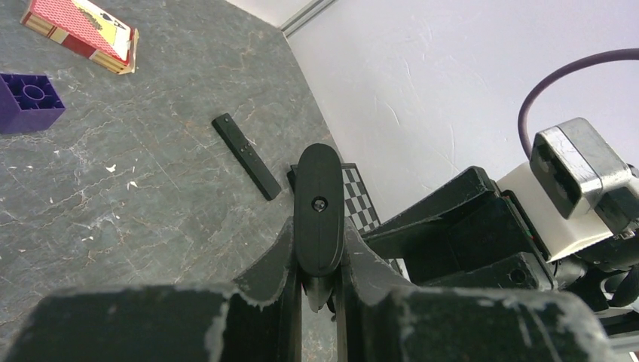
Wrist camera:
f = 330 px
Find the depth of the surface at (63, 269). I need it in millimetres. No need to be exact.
259

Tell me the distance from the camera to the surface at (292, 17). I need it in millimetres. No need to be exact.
887

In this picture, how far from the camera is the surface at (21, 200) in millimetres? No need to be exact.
255

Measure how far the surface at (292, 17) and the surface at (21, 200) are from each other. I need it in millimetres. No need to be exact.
799

